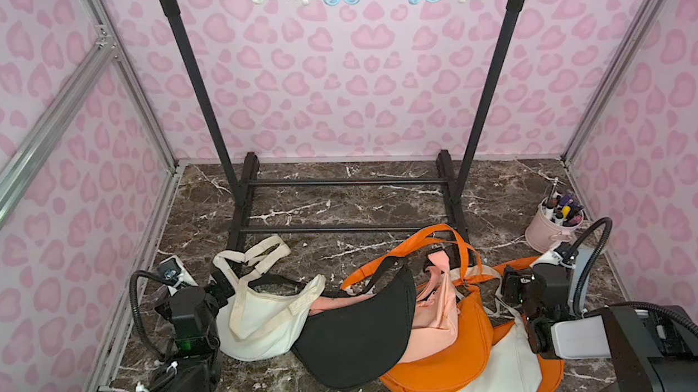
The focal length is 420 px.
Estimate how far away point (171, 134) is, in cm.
120.2
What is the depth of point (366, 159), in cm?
124.2
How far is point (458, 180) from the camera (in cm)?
103.0
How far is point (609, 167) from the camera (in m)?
1.103
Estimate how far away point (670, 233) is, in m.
0.899
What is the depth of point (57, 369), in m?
0.802
